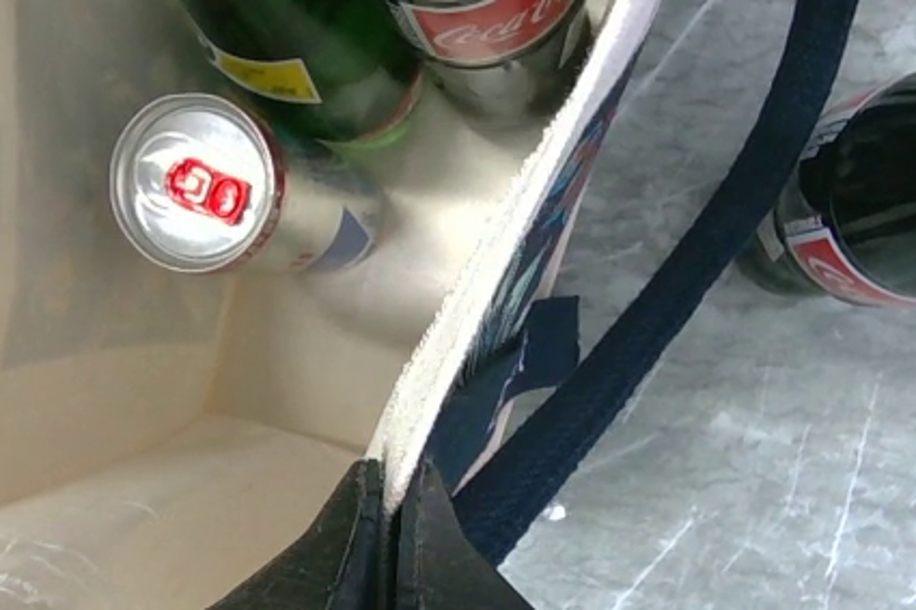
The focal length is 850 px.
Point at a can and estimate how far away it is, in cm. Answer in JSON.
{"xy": [220, 190], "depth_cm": 24.4}
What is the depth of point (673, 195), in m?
0.349
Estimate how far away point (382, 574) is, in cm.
10.1
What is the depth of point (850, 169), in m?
0.198
